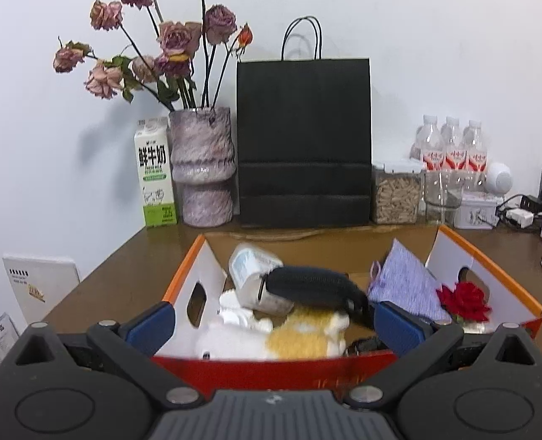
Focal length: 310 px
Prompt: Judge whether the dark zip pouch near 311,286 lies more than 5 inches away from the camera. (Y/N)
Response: Y

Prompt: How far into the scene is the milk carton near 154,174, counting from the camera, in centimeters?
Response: 64.7 centimeters

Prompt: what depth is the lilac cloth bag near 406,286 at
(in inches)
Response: 11.2 inches

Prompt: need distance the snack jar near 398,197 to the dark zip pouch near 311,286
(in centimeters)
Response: 43.4 centimeters

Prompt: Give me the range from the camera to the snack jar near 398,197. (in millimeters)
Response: 605 millimeters

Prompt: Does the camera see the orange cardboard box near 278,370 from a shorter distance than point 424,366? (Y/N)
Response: N

